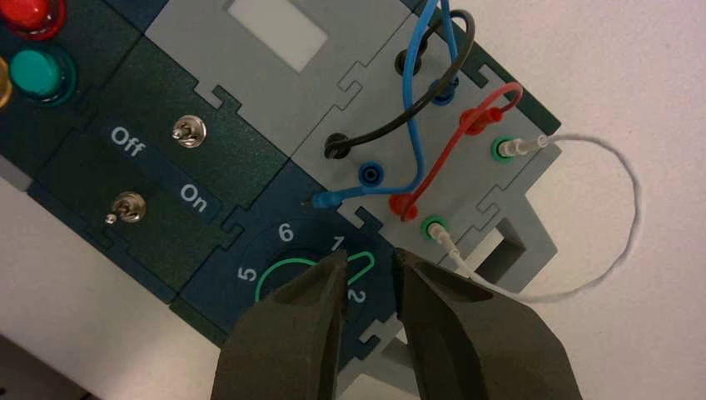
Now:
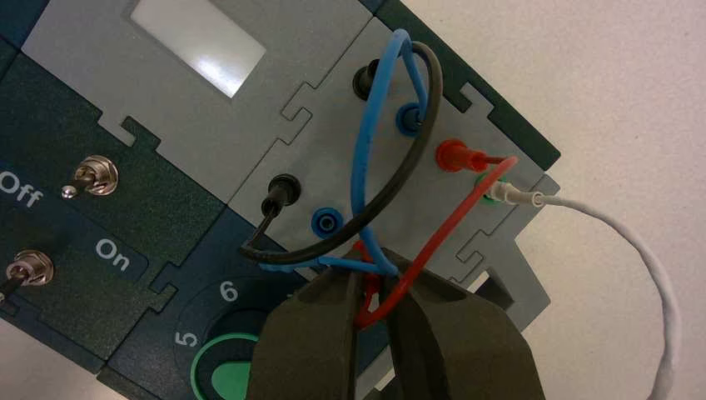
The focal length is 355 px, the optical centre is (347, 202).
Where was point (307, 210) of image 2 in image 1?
[355, 163]
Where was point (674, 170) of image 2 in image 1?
[666, 162]
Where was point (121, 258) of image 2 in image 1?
[201, 201]
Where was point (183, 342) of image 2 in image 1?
[244, 276]
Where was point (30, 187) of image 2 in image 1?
[136, 140]
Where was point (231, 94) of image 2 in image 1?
[299, 70]
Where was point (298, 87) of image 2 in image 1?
[352, 65]
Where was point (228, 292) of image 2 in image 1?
[285, 233]
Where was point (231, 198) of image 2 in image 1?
[293, 153]
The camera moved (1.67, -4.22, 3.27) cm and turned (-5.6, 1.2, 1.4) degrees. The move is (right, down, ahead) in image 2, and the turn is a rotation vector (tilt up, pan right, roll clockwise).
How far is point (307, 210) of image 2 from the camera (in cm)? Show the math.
Same point in image 1: (355, 163)
Lens distortion: small
With the camera's turn undone = (355, 163) rotated by (5.6, -1.2, -1.4) degrees = (346, 127)
Disparity in y = 127 - 210 = -83 px
Pixels from centre = 127 - 202 = -75 px
Depth = (focal length * move down - pixels from centre * move ahead) / disparity = (355 * (-4.22) - (-75) * 3.27) / (-83) = (-1498.1 - (-245.25)) / (-83) = -1252.85 / (-83) = 15.1 cm
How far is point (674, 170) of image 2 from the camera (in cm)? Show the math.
Same point in image 1: (666, 162)
Lens distortion: small
With the camera's turn undone = (666, 162) rotated by (5.6, -1.2, -1.4) degrees = (657, 120)
Disparity in y = 120 - 170 = -50 px
Pixels from centre = 120 - 202 = -82 px
Depth = (focal length * move down - pixels from centre * move ahead) / disparity = (355 * (-4.22) - (-82) * 3.27) / (-50) = (-1498.1 - (-268.14)) / (-50) = -1229.96 / (-50) = 24.6 cm
